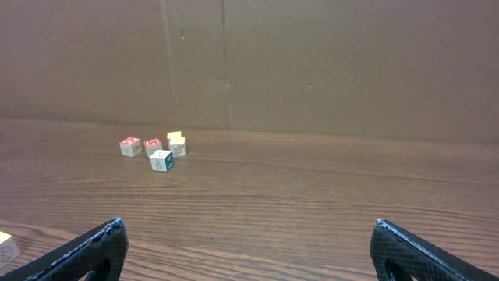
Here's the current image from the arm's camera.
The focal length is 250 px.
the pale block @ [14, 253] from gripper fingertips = 14.7 inches
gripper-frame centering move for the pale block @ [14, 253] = left 11.3 inches; down 7.3 inches
